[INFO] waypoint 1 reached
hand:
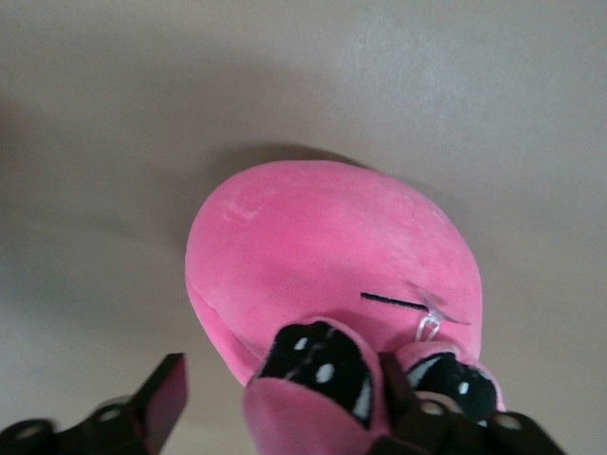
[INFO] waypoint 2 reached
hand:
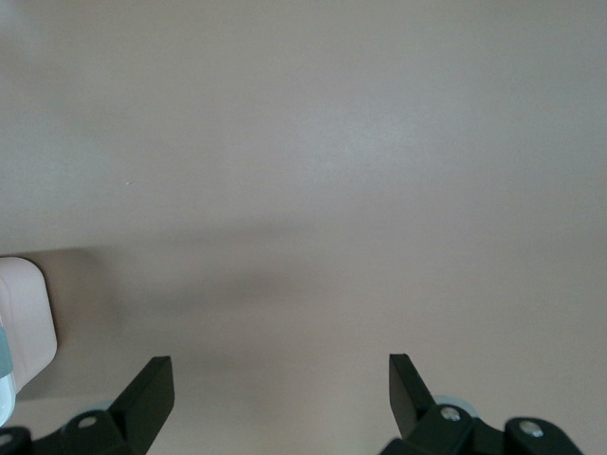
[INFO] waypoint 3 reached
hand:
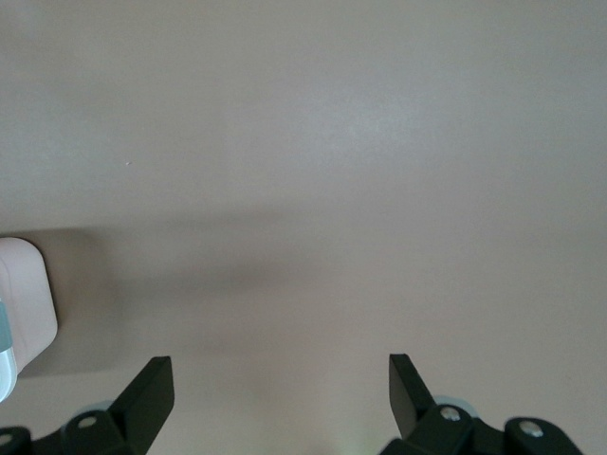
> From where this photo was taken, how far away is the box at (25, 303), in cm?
53.2 cm
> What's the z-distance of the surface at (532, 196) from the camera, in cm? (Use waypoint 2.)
59.8 cm
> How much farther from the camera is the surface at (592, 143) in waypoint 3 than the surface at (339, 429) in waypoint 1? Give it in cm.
46.4 cm
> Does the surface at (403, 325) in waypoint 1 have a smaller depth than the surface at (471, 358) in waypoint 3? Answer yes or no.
Yes
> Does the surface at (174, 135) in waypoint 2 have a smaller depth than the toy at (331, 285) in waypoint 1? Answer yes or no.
No
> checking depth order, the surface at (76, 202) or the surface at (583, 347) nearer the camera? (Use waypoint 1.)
The surface at (76, 202)
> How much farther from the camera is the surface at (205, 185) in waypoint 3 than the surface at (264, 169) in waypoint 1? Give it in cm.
38.9 cm
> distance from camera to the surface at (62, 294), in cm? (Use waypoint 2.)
61.6 cm
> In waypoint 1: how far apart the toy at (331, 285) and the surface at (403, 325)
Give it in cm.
3.5 cm
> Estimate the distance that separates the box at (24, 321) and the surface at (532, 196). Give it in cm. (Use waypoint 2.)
81.2 cm
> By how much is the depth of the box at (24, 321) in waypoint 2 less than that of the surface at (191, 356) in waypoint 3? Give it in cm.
10.4 cm
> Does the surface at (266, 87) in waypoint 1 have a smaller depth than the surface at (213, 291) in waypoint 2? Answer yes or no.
Yes
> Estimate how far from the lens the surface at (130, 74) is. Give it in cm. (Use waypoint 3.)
55.2 cm
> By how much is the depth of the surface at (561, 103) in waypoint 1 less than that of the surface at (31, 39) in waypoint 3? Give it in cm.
30.0 cm
